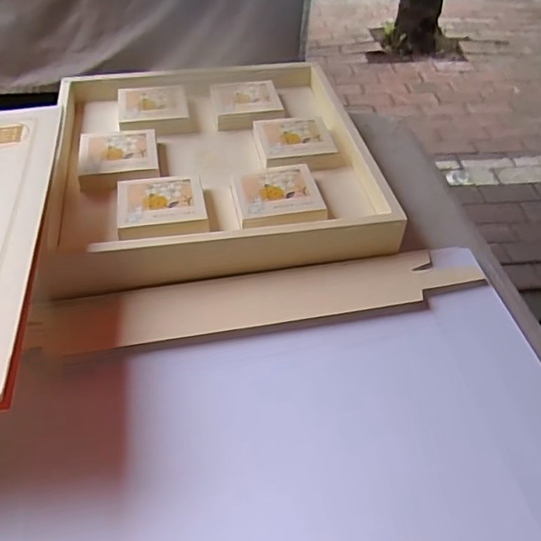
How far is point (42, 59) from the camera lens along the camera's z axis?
2.068m

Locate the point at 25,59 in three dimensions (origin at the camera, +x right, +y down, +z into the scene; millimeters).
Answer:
(-926, -800, 2043)

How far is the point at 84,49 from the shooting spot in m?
2.083

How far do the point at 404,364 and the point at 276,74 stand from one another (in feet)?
1.531

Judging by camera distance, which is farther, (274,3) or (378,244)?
(274,3)

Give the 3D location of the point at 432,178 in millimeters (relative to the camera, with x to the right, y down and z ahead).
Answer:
(196, -112, 653)

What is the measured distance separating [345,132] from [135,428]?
1.347ft

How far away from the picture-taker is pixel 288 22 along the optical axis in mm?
2046

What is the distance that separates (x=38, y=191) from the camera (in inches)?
17.78

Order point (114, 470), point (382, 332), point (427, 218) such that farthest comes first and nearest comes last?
point (427, 218)
point (382, 332)
point (114, 470)

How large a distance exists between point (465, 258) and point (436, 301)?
7.1 cm

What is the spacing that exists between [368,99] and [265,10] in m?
0.784

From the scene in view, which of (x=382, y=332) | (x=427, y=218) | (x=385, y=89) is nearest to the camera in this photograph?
(x=382, y=332)

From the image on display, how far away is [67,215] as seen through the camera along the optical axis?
558mm

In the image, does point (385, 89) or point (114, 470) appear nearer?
point (114, 470)

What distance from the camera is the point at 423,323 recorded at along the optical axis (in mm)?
496

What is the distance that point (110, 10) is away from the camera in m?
2.014

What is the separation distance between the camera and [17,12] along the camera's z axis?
205.6 cm

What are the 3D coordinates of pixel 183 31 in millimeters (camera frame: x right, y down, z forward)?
(-340, -934, 2106)

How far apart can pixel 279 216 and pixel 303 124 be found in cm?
17.7

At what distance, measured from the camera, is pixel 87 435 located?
409 mm

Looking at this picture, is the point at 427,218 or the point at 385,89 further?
the point at 385,89

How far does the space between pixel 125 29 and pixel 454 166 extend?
1.391 meters
